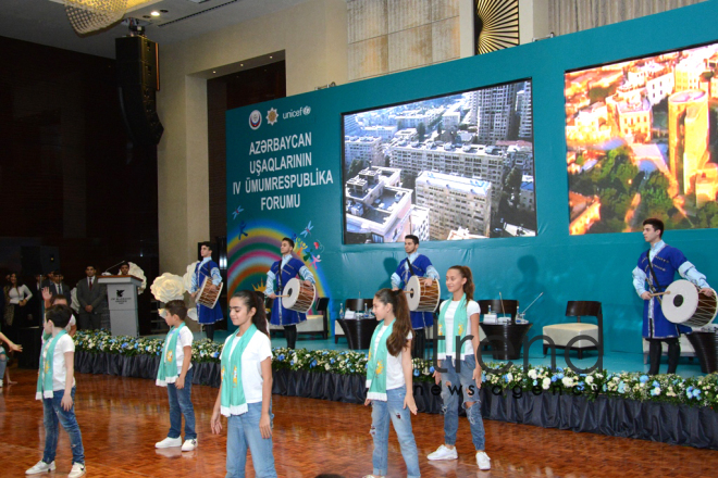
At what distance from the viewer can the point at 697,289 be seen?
605 cm

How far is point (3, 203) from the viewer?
14.4 metres

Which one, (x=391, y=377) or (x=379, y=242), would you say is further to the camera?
(x=379, y=242)

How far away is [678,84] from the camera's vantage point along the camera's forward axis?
26.1ft

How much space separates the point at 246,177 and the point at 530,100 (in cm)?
611

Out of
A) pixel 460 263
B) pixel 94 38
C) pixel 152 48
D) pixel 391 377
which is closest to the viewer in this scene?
pixel 391 377

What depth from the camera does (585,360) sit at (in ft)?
26.1

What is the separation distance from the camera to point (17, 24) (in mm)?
14180

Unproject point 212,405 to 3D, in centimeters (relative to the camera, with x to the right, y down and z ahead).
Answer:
(-162, 185, 755)

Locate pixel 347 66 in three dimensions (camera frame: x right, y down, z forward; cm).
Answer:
(-22, -333, 1313)

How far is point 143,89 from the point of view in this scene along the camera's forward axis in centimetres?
1197

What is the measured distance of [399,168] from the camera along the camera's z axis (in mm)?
10703

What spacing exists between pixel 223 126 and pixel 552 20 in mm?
8308

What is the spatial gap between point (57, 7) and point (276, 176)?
5637 mm

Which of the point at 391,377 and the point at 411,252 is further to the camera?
the point at 411,252

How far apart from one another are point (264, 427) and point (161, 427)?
137 inches

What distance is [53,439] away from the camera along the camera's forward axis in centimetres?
511

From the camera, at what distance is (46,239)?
15.0 meters

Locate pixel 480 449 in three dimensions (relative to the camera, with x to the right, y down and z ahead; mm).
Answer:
(874, 1516, 4895)

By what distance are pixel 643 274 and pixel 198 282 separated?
5892 millimetres

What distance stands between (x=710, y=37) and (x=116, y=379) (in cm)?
899

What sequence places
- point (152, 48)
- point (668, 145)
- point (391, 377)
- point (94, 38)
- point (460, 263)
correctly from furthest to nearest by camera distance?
point (94, 38), point (152, 48), point (460, 263), point (668, 145), point (391, 377)

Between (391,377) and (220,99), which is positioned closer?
(391,377)
